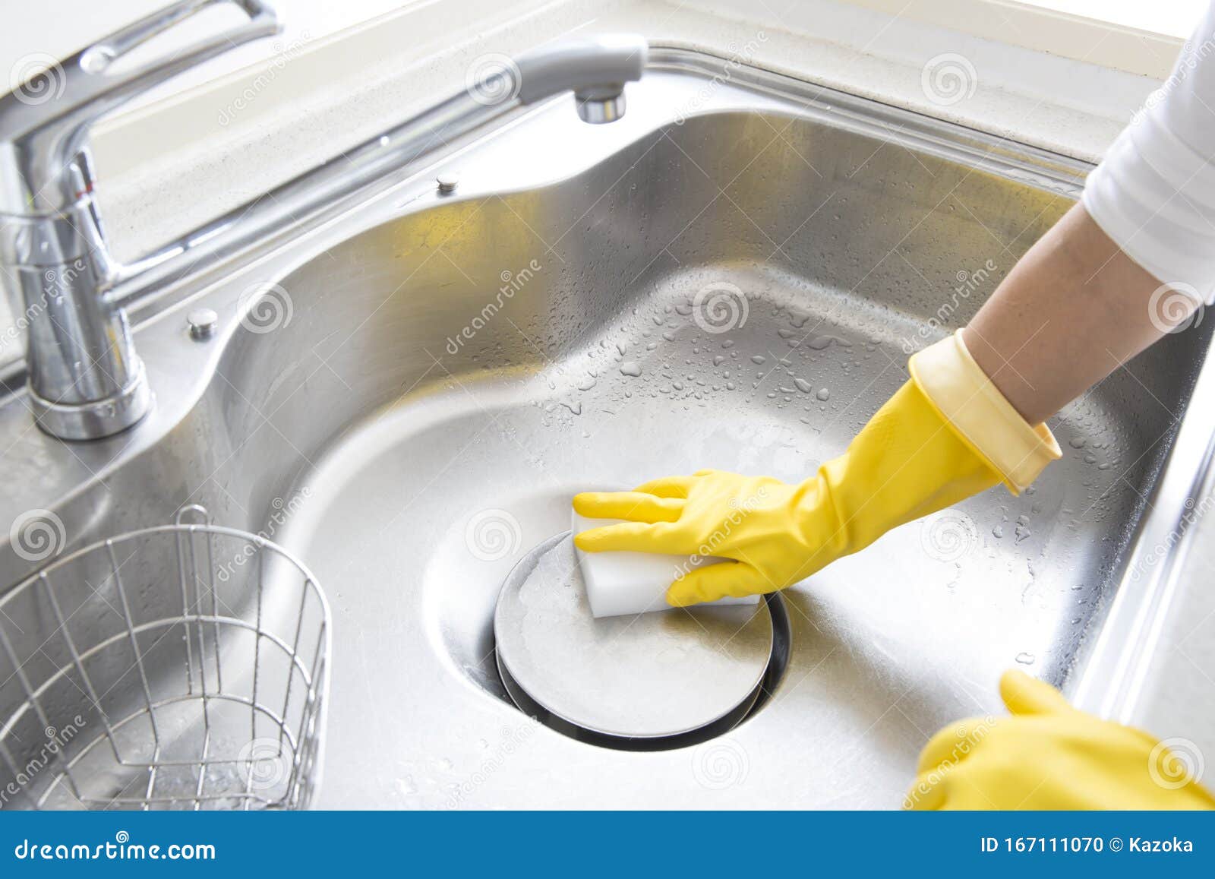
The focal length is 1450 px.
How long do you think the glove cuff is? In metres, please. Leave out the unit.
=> 0.093
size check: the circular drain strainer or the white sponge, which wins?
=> circular drain strainer
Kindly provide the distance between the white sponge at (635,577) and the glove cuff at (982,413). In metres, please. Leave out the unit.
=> 0.224
